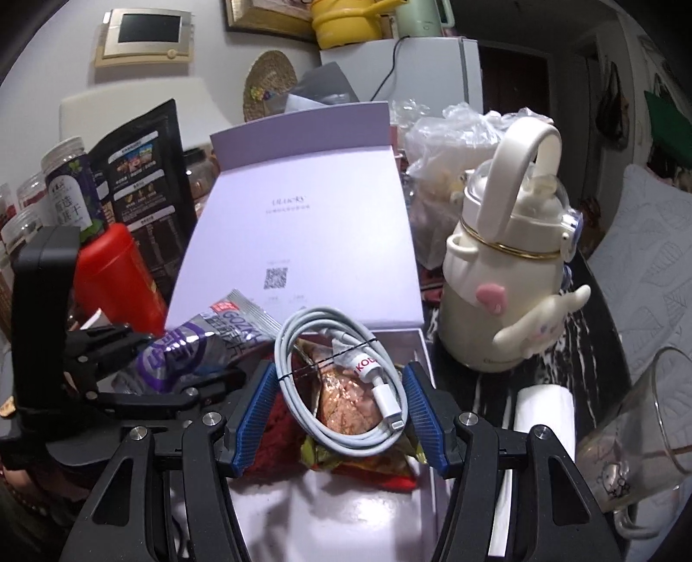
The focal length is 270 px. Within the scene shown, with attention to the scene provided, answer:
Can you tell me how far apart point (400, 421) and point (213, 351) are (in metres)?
0.119

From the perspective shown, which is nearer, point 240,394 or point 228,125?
point 240,394

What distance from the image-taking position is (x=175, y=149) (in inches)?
9.24

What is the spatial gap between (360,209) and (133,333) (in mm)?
217

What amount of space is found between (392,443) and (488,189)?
134 mm

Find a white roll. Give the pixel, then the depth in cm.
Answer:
(540, 415), 13.4 cm

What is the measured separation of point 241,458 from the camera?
0.218 feet

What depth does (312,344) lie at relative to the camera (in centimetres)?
13.9

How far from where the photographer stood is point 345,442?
0.100 meters

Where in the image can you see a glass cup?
(649, 432)

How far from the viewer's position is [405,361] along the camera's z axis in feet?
0.650

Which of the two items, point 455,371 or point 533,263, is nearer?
point 533,263

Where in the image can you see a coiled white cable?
[346, 389]

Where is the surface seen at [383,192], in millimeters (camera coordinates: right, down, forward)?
(41, -97, 237)

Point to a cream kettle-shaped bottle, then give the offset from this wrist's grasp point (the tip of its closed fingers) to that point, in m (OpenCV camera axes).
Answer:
(510, 276), offset (0.101, -0.048, 0.007)

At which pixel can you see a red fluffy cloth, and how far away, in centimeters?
(276, 436), 14.4 centimeters

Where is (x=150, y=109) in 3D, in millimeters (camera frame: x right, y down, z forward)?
(-362, -354, 315)

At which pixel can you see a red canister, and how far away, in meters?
(117,276), 0.204 meters

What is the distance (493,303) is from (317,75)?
17.18 inches

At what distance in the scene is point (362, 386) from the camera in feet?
0.392

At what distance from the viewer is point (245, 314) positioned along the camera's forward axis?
0.184 metres

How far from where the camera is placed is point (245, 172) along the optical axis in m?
0.288

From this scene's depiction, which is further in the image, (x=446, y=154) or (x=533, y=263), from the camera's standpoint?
(x=446, y=154)
